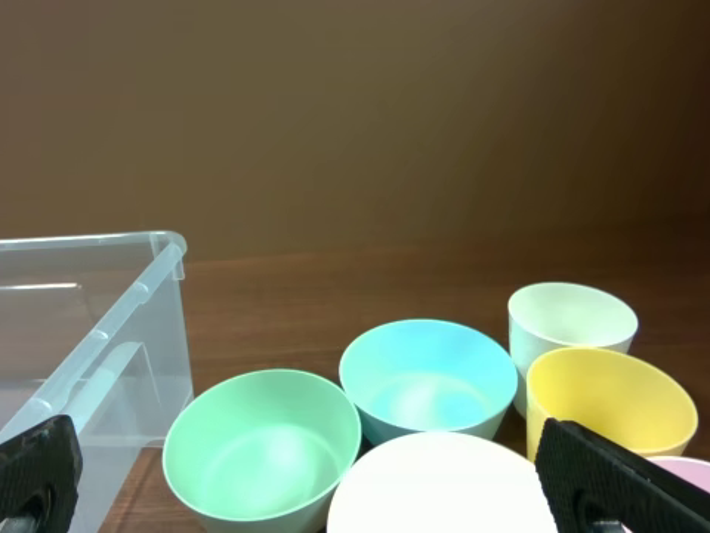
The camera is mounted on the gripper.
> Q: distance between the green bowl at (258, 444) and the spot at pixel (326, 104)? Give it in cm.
The distance separating the green bowl at (258, 444) and the spot at pixel (326, 104) is roughly 38.7cm.
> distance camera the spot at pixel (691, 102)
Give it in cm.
Along the camera's viewing axis, the spot at pixel (691, 102) is 61.0cm out.
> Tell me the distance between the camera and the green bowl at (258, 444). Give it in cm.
From the lens, the green bowl at (258, 444) is about 33.2cm away.
